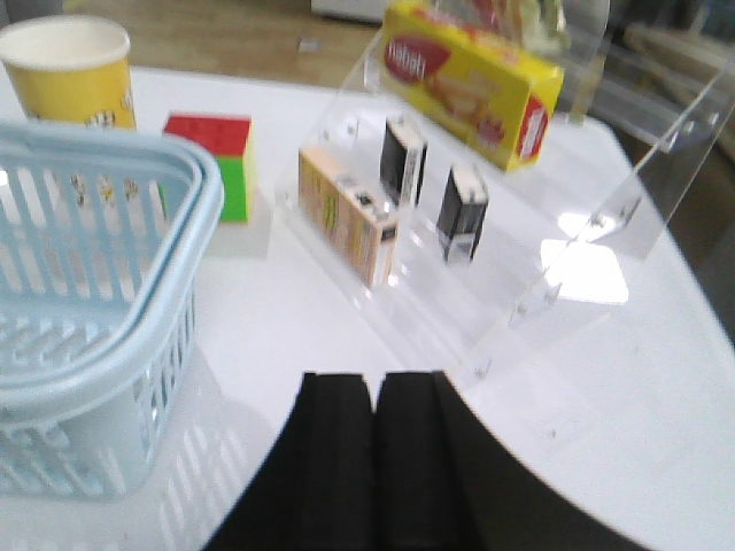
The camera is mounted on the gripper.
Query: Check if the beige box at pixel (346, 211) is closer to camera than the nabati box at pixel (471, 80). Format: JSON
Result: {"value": false}
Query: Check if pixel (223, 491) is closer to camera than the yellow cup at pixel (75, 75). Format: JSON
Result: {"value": true}
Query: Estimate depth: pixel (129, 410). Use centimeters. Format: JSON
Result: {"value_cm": 32.0}
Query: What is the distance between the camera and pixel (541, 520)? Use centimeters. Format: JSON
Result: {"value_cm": 7.0}
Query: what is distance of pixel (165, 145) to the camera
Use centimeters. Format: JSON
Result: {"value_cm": 39.9}
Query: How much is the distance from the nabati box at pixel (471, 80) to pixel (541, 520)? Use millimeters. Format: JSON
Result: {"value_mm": 450}
